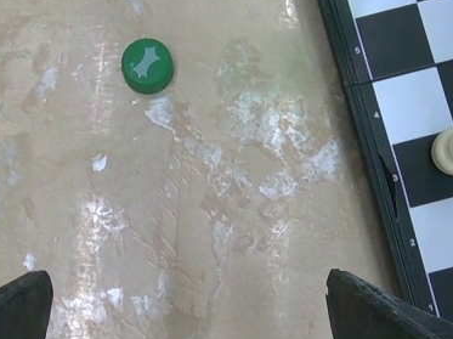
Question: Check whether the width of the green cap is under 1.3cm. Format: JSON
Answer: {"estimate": false}

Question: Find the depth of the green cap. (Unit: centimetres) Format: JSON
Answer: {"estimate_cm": 27.0}

